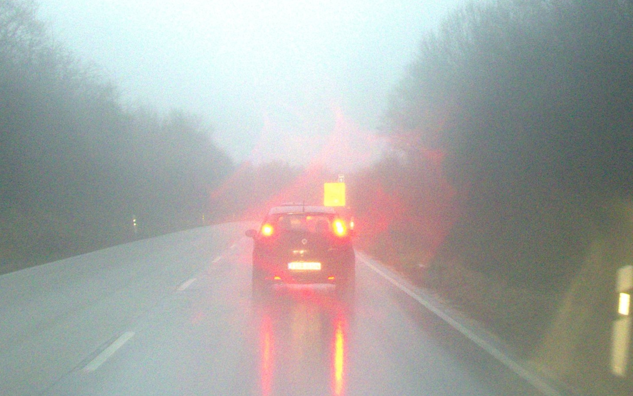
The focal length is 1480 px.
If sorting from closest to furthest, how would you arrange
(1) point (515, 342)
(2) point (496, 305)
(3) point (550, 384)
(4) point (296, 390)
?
1. (3) point (550, 384)
2. (1) point (515, 342)
3. (2) point (496, 305)
4. (4) point (296, 390)

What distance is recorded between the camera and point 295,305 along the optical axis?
22.9m

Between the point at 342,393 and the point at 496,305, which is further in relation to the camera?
the point at 342,393

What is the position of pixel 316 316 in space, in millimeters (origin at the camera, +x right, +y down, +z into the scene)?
(6, 1820, 22858)

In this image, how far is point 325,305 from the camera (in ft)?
75.1

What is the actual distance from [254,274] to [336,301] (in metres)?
1.36

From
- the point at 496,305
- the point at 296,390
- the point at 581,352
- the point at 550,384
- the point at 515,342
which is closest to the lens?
the point at 550,384

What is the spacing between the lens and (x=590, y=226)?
1299cm

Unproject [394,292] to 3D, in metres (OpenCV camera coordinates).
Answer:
(1.20, 1.43, 22.66)

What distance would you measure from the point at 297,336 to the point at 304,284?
790 mm

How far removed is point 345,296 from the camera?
22847mm

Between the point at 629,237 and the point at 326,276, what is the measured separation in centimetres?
1038

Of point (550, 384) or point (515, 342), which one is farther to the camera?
point (515, 342)

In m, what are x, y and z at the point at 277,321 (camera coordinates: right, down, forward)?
(-0.61, 1.88, 22.74)

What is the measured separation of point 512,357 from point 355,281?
8401 millimetres

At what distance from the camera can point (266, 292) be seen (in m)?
22.6

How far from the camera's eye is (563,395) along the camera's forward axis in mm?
11913

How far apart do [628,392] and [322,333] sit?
34.6 ft

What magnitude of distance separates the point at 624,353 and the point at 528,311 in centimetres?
707

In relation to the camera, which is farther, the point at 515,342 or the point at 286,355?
the point at 286,355

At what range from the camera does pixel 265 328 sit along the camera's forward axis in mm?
22773

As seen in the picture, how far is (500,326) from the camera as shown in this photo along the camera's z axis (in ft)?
61.2

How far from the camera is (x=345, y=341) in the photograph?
22.9 metres
